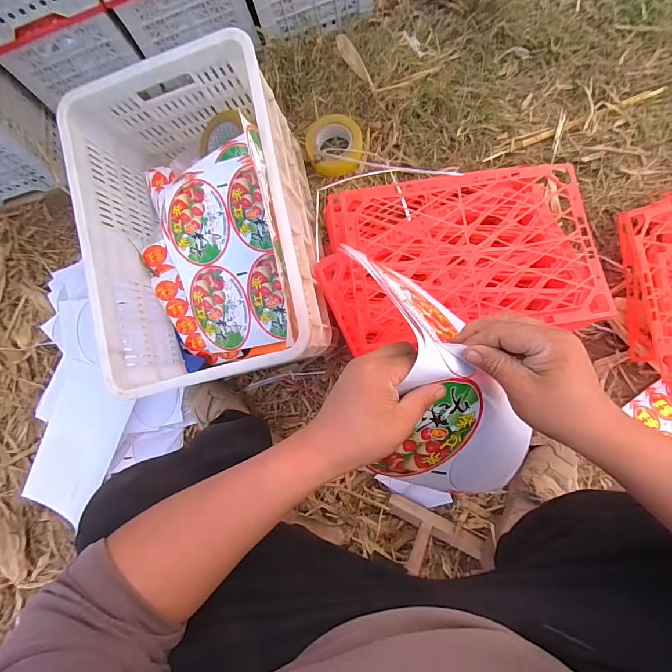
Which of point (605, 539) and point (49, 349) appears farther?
point (49, 349)

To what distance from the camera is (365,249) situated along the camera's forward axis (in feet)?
2.210

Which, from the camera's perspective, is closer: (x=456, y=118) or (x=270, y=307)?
(x=270, y=307)

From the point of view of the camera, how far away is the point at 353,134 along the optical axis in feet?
2.732

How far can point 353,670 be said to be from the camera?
0.264 m

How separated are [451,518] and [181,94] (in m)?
0.965

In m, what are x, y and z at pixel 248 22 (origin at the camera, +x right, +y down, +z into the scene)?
(-0.202, -0.721, 0.869)

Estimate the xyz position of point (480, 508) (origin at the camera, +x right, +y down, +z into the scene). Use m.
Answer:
(0.287, 0.344, 0.753)

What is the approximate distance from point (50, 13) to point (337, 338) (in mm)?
887

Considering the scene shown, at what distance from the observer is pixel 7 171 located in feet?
2.986

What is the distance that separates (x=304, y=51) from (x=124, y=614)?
102.6 cm

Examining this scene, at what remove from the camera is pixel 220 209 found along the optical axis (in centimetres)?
70.1

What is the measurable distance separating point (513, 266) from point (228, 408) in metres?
0.622

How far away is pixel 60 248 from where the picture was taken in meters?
0.947

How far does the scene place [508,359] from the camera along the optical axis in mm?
324

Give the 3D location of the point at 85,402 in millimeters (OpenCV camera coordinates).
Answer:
(-599, 159, 903)

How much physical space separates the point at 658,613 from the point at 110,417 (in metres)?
1.056

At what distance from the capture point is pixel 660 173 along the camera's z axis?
73.0 cm

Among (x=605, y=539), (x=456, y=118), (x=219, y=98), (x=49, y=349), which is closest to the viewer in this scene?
(x=605, y=539)

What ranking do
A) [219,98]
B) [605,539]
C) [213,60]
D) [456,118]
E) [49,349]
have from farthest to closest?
[49,349] > [456,118] > [219,98] > [213,60] > [605,539]

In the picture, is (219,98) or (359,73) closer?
(219,98)

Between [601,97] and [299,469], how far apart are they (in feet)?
3.040

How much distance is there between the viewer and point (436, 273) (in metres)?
0.682
